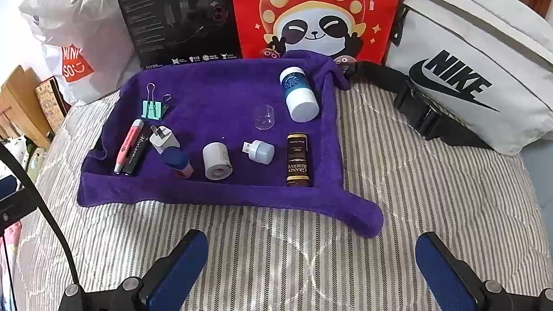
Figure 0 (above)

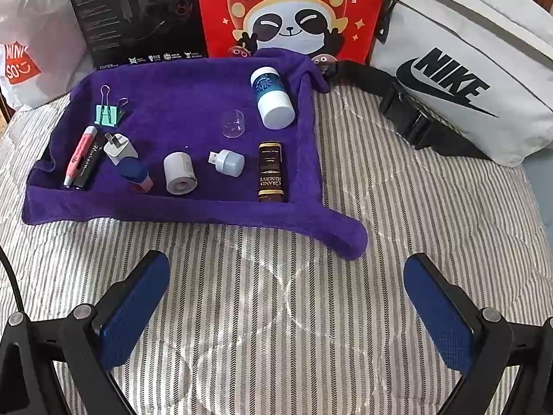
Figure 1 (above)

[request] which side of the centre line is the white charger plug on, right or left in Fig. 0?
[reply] left
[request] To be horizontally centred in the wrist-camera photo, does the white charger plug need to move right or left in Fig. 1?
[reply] right
